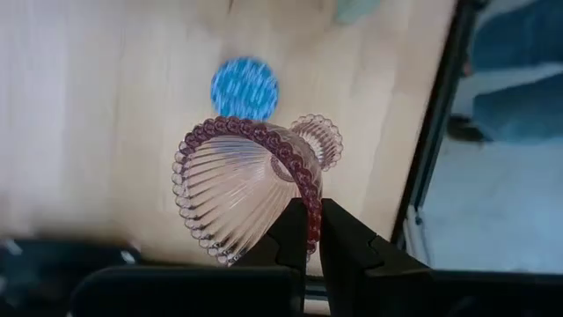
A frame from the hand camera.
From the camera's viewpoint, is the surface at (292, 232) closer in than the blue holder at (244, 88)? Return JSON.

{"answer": true}

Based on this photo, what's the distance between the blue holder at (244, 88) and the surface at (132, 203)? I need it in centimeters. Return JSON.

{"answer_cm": 17.3}

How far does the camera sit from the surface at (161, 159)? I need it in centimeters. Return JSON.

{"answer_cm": 29.6}

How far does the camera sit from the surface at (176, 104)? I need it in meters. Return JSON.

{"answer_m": 0.287}

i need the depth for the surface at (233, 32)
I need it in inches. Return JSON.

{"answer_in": 11.1}

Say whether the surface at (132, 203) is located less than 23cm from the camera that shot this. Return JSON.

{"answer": false}

